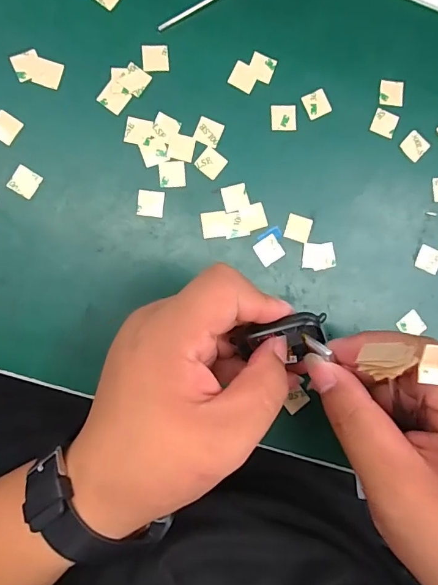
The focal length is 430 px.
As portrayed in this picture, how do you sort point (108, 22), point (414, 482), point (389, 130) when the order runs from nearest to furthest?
1. point (414, 482)
2. point (108, 22)
3. point (389, 130)

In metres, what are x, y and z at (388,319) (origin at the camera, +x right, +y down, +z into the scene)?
(0.108, 0.016, 0.275)

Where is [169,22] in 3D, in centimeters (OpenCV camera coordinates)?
(-3.0, -16.2, 24.6)

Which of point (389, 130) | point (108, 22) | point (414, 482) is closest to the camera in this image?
point (414, 482)

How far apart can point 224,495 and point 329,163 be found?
22.1 cm

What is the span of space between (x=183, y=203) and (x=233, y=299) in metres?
0.093

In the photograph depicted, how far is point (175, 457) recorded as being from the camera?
0.180 metres

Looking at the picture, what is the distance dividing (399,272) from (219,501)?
18.5cm

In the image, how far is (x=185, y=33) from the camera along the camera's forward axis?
0.248 metres

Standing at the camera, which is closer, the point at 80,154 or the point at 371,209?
the point at 80,154

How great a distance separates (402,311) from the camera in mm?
277

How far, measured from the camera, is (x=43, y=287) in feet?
0.811

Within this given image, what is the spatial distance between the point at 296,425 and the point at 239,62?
226mm

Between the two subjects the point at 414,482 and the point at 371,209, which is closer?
the point at 414,482

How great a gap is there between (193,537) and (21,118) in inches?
10.42

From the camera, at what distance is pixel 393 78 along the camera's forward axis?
0.267 m

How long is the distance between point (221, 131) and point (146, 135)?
4.6 cm

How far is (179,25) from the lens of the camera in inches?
9.73

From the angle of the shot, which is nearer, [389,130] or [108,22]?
[108,22]

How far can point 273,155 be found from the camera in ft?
0.855

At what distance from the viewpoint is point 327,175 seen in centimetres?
26.6

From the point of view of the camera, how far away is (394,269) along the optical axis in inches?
10.81

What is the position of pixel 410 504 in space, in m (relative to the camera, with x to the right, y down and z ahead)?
(0.078, 0.086, 0.182)
